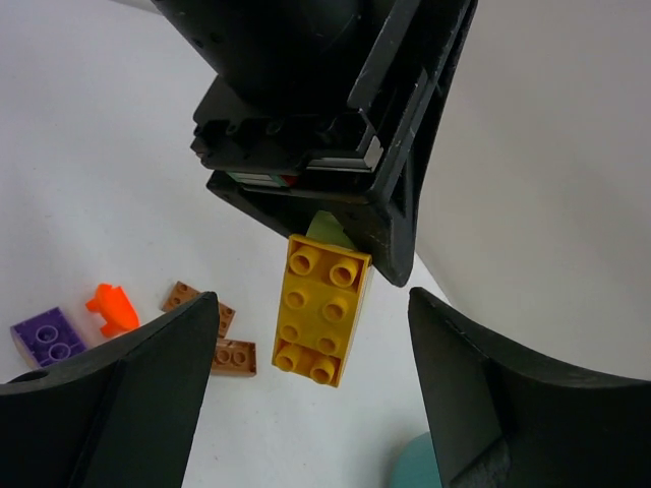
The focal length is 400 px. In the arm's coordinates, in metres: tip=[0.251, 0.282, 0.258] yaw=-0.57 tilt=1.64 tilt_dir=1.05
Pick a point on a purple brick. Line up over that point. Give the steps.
Purple brick: at (46, 340)
Going straight down, the gripper lands at: (297, 313)
Gap right in the picture ≈ -0.089 m
Gap up in the picture ≈ 0.064 m (as if seen from straight overhead; perspective puts the point's pixel below the landing spot)
Picture right, in the arm's axes = (cos(yaw), sin(yaw)) = (cos(-0.57), sin(-0.57)) = (0.842, -0.540)
Picture up, in the arm's axes = (-sin(yaw), cos(yaw)) = (0.540, 0.842)
Move = gap right × picture right + gap up × picture up = -0.089 × (0.842, -0.540) + 0.064 × (0.540, 0.842) = (-0.040, 0.102) m
New position = tip + move = (0.251, 0.282) + (-0.040, 0.102) = (0.211, 0.384) m
Length of the move = √((-0.040)² + 0.102²) = 0.110 m
Lined up already (within 0.02 m)? 0.110 ≥ 0.02, so no
